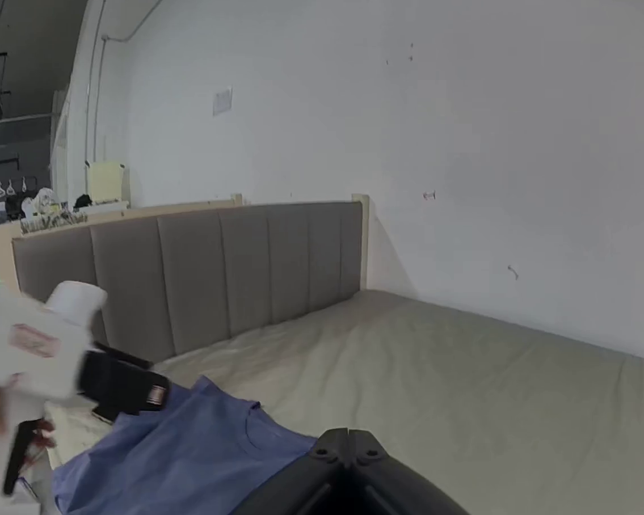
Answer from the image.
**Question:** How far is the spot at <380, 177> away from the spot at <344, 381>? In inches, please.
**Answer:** about 33.8 inches

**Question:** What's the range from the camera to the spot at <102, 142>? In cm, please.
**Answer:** about 328.9 centimeters

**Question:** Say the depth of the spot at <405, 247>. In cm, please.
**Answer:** about 121.7 centimeters

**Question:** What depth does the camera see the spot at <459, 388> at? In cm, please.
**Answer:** about 59.5 centimeters

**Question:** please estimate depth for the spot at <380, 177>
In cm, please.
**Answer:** about 124.7 centimeters

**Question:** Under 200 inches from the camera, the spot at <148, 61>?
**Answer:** yes

